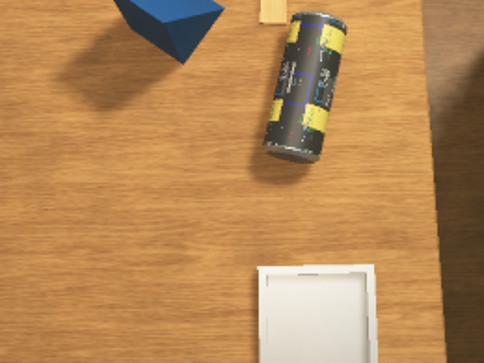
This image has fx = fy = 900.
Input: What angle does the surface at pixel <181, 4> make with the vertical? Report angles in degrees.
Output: approximately 27 deg
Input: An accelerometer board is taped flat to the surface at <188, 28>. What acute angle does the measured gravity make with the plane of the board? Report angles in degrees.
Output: approximately 0 deg
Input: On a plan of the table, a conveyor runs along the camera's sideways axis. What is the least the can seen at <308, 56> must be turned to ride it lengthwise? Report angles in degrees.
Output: approximately 77 deg
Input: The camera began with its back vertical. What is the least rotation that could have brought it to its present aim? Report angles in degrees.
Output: approximately 82 deg
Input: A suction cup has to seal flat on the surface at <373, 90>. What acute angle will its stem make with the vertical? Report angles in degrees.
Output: approximately 0 deg
